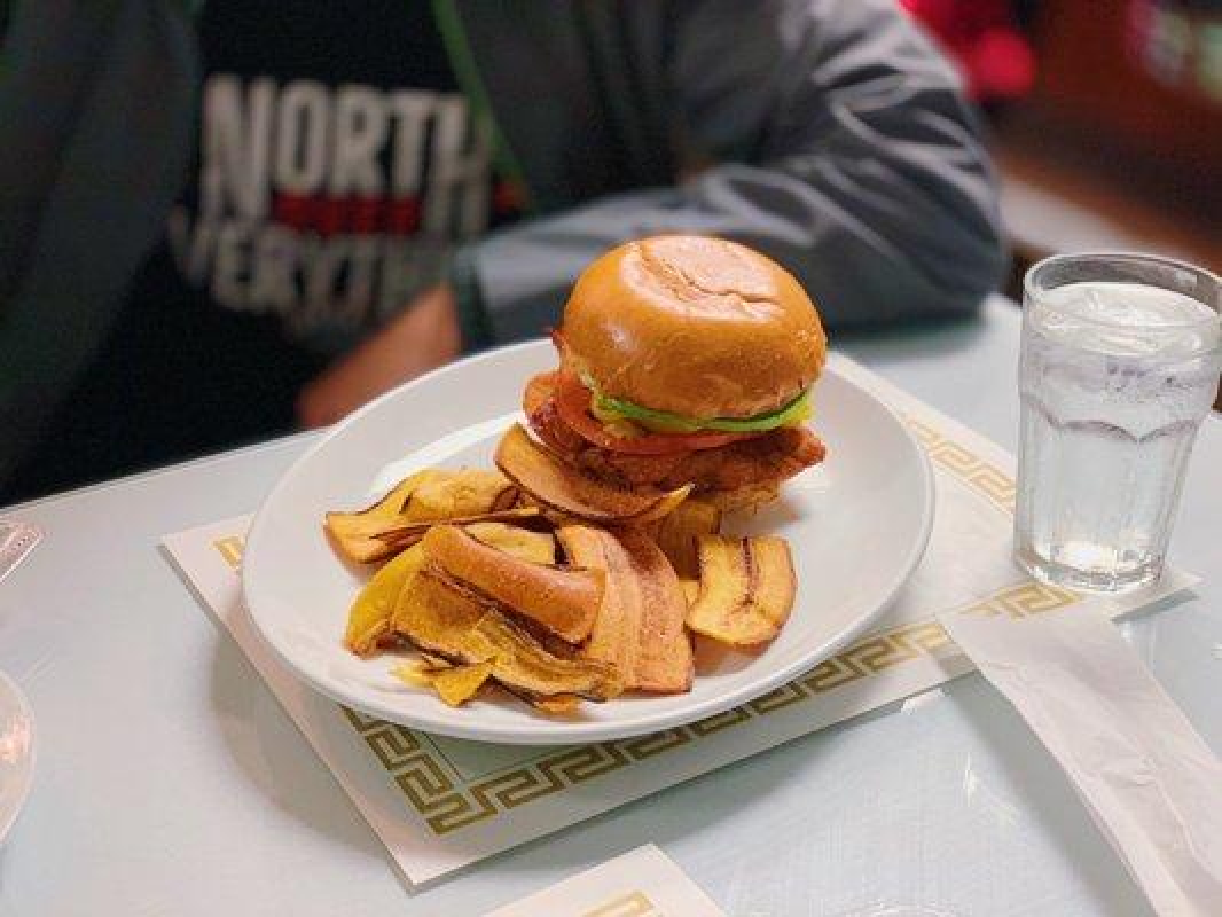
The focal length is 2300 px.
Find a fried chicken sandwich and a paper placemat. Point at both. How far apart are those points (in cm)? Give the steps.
Fried chicken sandwich: at (684, 372), depth ≈ 88.5 cm
Paper placemat: at (606, 776), depth ≈ 82.3 cm
Gap in the image plane ≈ 15.0 cm
Depth gap = 88.5 - 82.3 = 6.2 cm
Straight-line distance = √(gap in the image plane² + depth gap²) = √(15.0² + 6.2²) = 16.2 cm
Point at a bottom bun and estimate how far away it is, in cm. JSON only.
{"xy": [741, 496], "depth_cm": 92.1}
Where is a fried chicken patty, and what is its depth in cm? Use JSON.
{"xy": [677, 466], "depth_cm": 91.3}
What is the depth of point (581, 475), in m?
0.908
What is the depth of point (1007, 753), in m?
0.841
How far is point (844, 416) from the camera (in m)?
0.985
